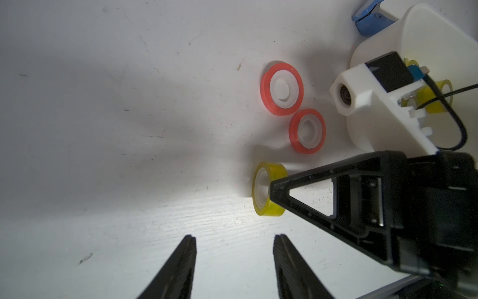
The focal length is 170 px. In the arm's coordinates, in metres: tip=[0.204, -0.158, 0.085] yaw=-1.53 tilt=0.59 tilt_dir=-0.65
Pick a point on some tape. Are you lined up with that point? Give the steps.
Tape: at (269, 171)
Where the gripper would land: (206, 200)
Gap right in the picture: about 0.052 m
Gap up in the picture: about 0.027 m
Picture right, in the arm's axes = (cos(yaw), sin(yaw)) = (cos(-1.53), sin(-1.53)) = (0.041, -0.999)
Picture up, in the arm's axes = (-sin(yaw), cos(yaw)) = (0.999, 0.041)
Move = gap right * picture right + gap up * picture up = 0.052 * (0.041, -0.999) + 0.027 * (0.999, 0.041) = (0.029, -0.051) m
Target = tip + move = (0.204, -0.158) + (0.029, -0.051) = (0.233, -0.209) m
Length of the move = sqrt(0.029^2 + (-0.051)^2) = 0.059 m
Lined up (within 0.02 m)? 0.059 >= 0.02, so no
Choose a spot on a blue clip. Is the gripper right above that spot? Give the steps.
Blue clip: at (371, 21)
Where the gripper would land: (206, 200)
Gap right in the picture: about 0.215 m
Gap up in the picture: about 0.202 m
Picture right, in the arm's axes = (cos(yaw), sin(yaw)) = (cos(-1.53), sin(-1.53)) = (0.041, -0.999)
Picture up, in the arm's axes = (-sin(yaw), cos(yaw)) = (0.999, 0.041)
Move = gap right * picture right + gap up * picture up = 0.215 * (0.041, -0.999) + 0.202 * (0.999, 0.041) = (0.211, -0.207) m
Target = tip + move = (0.204, -0.158) + (0.211, -0.207) = (0.415, -0.365) m
Length of the move = sqrt(0.211^2 + (-0.207)^2) = 0.296 m
Lined up (within 0.02 m)? 0.296 >= 0.02, so no
